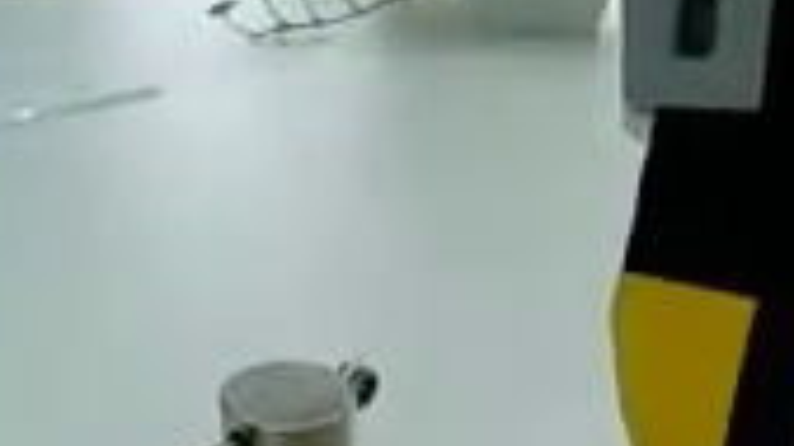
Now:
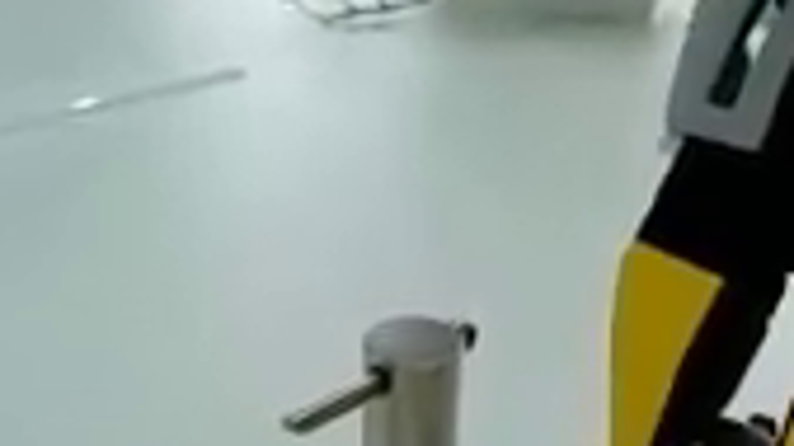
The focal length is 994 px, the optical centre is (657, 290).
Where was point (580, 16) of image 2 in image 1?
[526, 29]
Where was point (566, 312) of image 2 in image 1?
[508, 345]
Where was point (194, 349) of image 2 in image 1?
[70, 398]
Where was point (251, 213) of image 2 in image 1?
[151, 238]
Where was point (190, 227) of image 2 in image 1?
[82, 255]
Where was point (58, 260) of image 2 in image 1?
out of view
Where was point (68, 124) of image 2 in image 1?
out of view
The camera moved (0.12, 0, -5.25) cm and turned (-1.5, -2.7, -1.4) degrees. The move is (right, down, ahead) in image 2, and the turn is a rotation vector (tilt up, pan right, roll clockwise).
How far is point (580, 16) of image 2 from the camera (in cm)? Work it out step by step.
Same point in image 1: (526, 29)
Lens distortion: too large to triangulate
Depth by eye: about 90.7 cm
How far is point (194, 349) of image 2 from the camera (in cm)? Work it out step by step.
Same point in image 1: (70, 398)
Lens distortion: too large to triangulate
Depth by eye: about 28.5 cm
